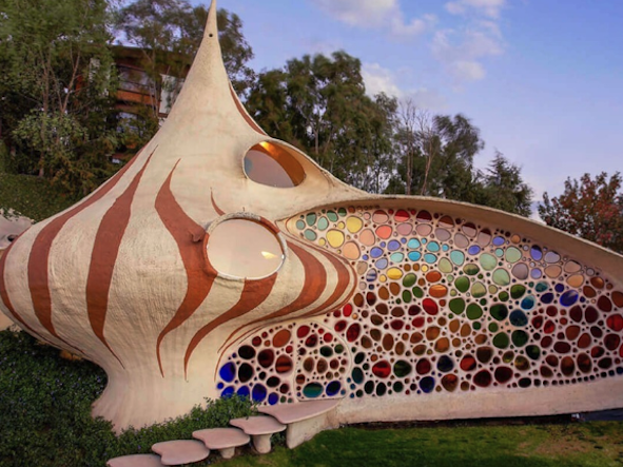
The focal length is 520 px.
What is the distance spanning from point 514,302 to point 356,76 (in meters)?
15.7

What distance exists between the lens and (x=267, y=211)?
906cm

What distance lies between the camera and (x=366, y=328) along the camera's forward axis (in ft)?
30.5

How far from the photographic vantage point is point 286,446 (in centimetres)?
768

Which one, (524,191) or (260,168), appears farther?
(524,191)

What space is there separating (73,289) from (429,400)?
20.1 feet

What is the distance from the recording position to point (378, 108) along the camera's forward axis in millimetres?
24434

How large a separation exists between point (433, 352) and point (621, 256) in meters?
3.79

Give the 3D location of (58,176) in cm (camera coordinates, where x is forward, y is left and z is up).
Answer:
(1597, 760, 171)

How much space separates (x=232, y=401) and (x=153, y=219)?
9.91 ft

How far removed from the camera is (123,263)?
7378 mm

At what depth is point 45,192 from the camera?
1622cm

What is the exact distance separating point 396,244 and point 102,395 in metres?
5.69

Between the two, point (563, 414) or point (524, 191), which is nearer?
point (563, 414)

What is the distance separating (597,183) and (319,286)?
447 inches

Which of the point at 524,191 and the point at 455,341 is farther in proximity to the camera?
the point at 524,191

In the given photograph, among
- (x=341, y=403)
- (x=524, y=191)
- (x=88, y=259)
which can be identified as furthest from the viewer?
(x=524, y=191)

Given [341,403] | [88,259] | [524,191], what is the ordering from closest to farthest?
[88,259] < [341,403] < [524,191]

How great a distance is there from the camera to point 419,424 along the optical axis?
927cm

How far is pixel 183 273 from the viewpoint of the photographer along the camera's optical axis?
7.37 metres

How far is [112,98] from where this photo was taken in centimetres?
2123

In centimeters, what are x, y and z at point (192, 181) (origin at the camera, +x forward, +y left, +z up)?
(869, 197, 86)

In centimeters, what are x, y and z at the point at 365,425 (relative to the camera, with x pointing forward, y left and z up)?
(906, -95, -338)
